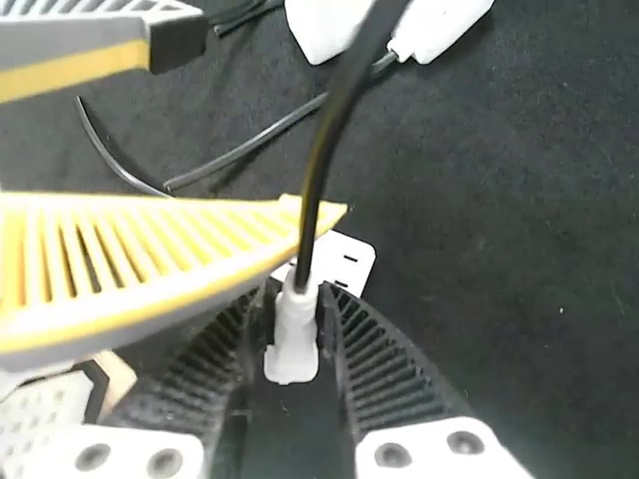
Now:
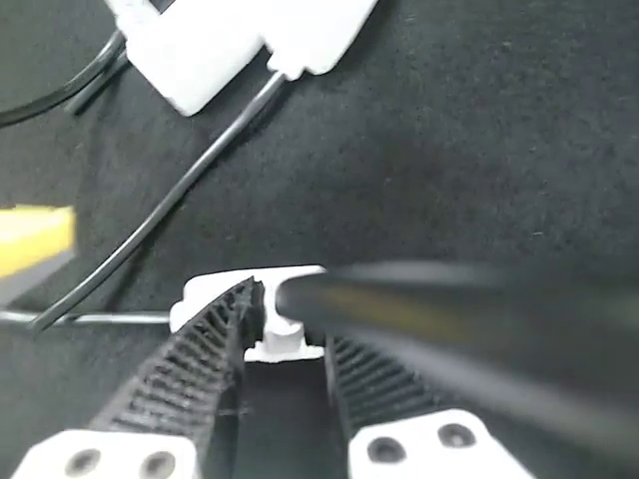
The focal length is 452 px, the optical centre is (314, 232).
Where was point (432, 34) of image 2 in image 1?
[512, 59]
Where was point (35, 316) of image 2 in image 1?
[148, 186]
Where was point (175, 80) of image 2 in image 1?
[316, 34]
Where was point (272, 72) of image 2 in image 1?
[388, 50]
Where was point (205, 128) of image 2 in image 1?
[321, 78]
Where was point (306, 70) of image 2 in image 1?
[412, 56]
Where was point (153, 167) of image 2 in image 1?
[272, 95]
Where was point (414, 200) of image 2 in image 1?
[466, 175]
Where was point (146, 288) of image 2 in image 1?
[247, 184]
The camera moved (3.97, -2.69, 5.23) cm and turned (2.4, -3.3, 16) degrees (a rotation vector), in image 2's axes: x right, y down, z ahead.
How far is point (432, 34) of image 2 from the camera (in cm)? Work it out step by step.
Same point in image 1: (512, 59)
Lens distortion: small
With the camera's turn undone = (512, 59) rotated by (-2.4, 3.3, -16) degrees = (486, 25)
Disparity in x = 486 - 432 = 54 px
Pixels from centre = 486 - 314 = 172 px
Depth = (focal length * move right - pixels from centre * move ahead) / disparity = (452 * 3.97 - 172 * 5.23) / 54 = (1794.44 - 899.56) / 54 = 894.88 / 54 = 16.6 cm
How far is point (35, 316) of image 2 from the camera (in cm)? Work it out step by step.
Same point in image 1: (148, 186)
Lens distortion: small
With the camera's turn undone = (148, 186) rotated by (-2.4, 3.3, -16) degrees = (173, 248)
Disparity in x = 173 - 35 = 138 px
Pixels from centre = 173 - 314 = -141 px
Depth = (focal length * move right - pixels from centre * move ahead) / disparity = (452 * 3.97 - (-141) * 5.23) / 138 = (1794.44 - (-737.43)) / 138 = 2531.87 / 138 = 18.3 cm
